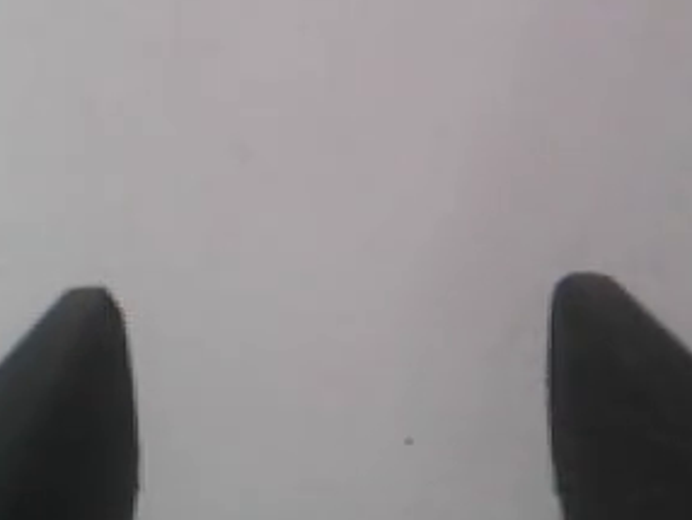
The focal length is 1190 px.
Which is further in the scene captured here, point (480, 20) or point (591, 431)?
point (480, 20)

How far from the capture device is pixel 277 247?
7.47 inches

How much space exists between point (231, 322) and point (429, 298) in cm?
3.2

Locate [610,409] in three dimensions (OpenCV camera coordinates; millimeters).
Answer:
(25, 14, 116)

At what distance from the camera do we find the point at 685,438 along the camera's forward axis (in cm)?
10.0

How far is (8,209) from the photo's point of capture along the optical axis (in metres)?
0.195

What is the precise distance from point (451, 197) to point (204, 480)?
2.47 inches

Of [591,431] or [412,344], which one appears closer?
[591,431]

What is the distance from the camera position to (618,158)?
17.8 cm

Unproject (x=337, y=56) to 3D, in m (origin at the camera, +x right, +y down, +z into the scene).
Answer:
(-0.001, -0.031, 0.181)

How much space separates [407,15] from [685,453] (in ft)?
0.318

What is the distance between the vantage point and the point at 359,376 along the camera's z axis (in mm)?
192

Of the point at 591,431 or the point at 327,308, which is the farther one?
the point at 327,308

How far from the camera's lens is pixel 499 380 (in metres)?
0.189

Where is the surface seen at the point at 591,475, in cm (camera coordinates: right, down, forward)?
(2.4, 2.1, 12.4)

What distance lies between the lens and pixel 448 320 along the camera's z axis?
0.188 m

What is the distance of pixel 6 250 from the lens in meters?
0.197

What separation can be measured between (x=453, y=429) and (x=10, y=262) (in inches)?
3.03

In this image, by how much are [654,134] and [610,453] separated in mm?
73

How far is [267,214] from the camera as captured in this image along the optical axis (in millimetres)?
189

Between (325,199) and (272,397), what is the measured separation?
3.4cm
